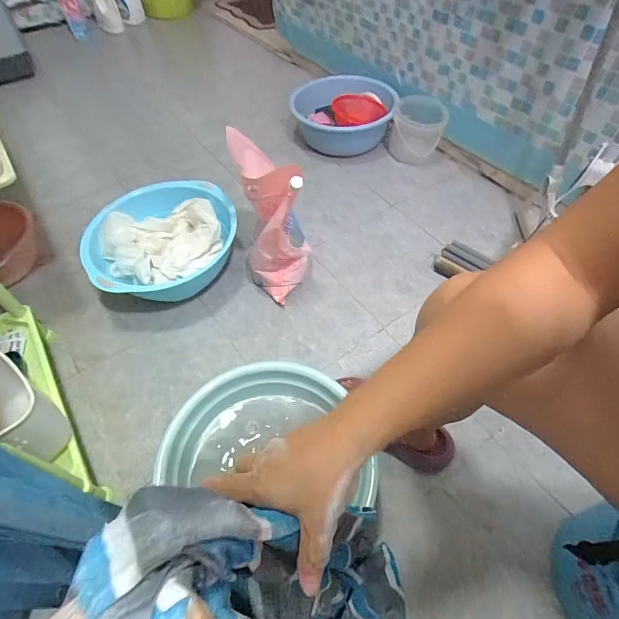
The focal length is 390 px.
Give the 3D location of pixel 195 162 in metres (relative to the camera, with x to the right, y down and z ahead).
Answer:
(-0.394, -0.510, 1.357)

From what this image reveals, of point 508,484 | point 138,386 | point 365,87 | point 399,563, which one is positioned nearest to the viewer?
point 399,563

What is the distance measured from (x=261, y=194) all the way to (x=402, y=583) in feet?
2.361

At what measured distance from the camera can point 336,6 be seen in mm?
1427

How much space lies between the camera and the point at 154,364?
858mm

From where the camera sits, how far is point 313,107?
4.840 ft

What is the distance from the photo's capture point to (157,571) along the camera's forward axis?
7.54 inches

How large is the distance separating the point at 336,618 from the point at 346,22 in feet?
5.582

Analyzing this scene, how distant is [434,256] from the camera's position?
99.2 centimetres

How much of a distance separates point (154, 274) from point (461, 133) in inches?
38.09

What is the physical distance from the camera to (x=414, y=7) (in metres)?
1.137

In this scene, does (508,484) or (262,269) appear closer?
(508,484)

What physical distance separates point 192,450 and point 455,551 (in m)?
0.452

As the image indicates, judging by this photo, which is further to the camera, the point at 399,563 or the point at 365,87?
the point at 365,87

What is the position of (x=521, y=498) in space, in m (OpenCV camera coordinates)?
(0.362, 0.324, 0.671)

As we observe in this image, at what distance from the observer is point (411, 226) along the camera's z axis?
1091mm

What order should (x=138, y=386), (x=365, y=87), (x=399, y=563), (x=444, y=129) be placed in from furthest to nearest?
(x=365, y=87) > (x=444, y=129) > (x=138, y=386) > (x=399, y=563)

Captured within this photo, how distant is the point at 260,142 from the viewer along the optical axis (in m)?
1.306

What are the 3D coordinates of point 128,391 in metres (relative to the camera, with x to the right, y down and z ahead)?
(-0.379, 0.172, 0.822)

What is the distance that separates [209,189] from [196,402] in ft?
1.894

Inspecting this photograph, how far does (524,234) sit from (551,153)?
0.210 metres

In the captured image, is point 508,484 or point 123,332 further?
point 123,332

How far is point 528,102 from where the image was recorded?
3.232 ft
